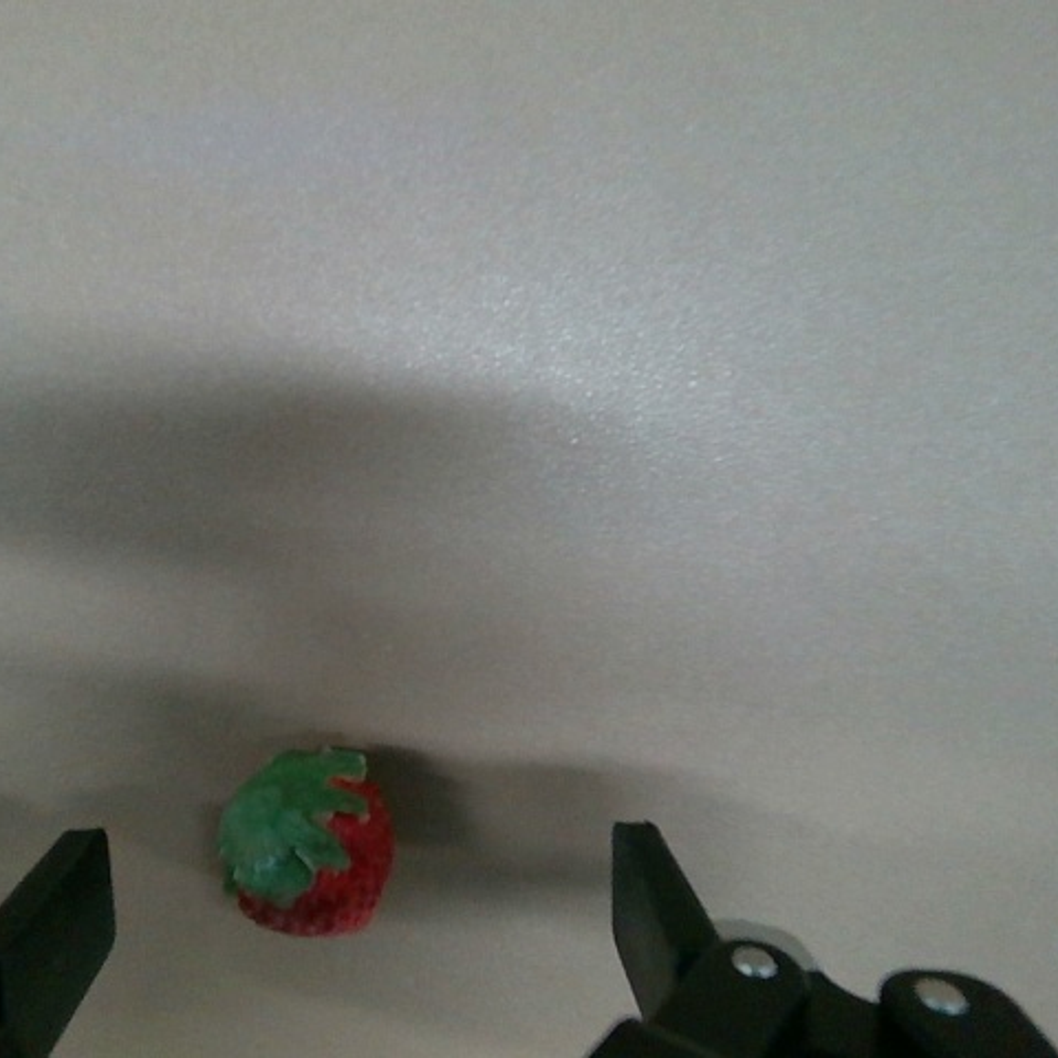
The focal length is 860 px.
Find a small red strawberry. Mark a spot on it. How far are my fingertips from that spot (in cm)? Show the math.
Where the fingertips would meet: at (363, 843), depth ≈ 16.4 cm
Small red strawberry: at (305, 827), depth ≈ 14.1 cm
Ahead = object depth − fingertip depth = 14.1 − 16.4 = -2.3 cm
Right of the fingertips ≈ -0.8 cm
Down from the fingertips ≈ -1.1 cm
Distance = √(ahead² + right² + down²) = √((-2.3)² + (-0.8)² + (-1.1)²) = 2.7 cm
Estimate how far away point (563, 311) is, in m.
0.15
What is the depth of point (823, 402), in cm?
15.4
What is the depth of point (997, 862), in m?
0.17
